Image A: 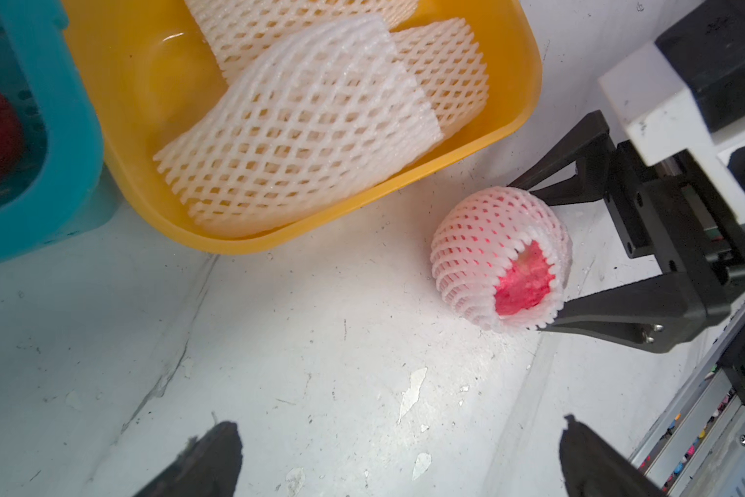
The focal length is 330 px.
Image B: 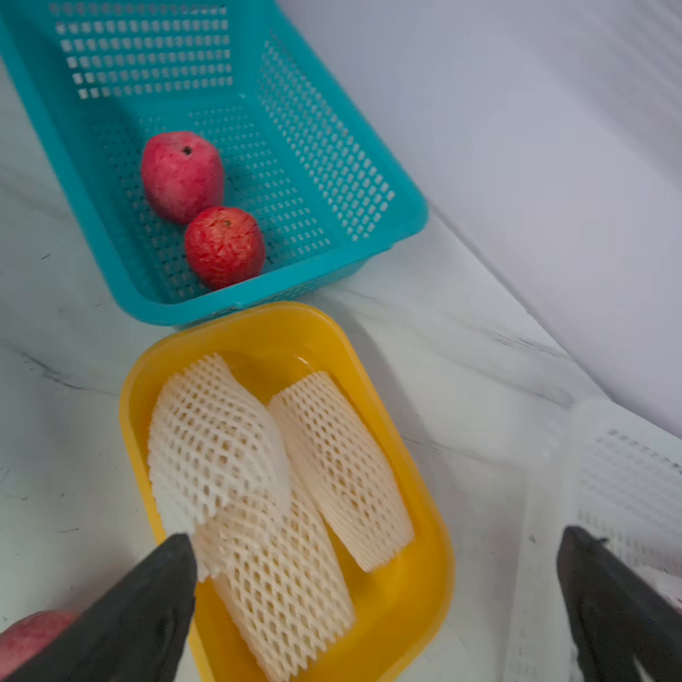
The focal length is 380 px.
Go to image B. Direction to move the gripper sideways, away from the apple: right.
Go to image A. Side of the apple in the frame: right.
